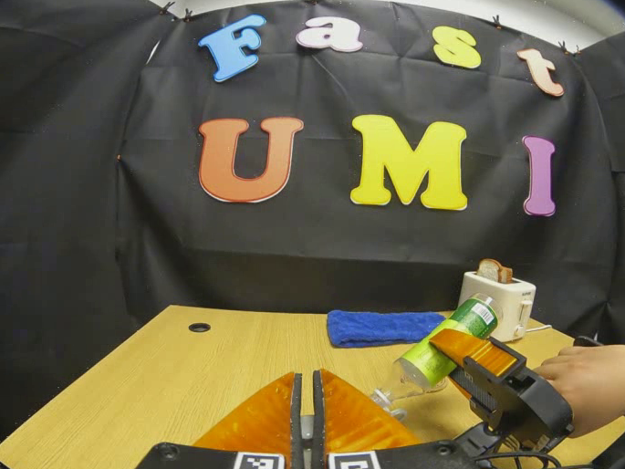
Report the depth value at the folded blue cloth located at (382,327).
Around 610 millimetres.
Report the depth value at the wooden table located at (159,386).
Around 350 millimetres.
Report the depth value at pixel (89,292).
Around 633 millimetres.
Report the depth value at pixel (403,226).
Around 753 millimetres.
Report the depth value at pixel (183,61).
Around 810 millimetres.
Report the depth value at pixel (186,351).
Around 487 millimetres.
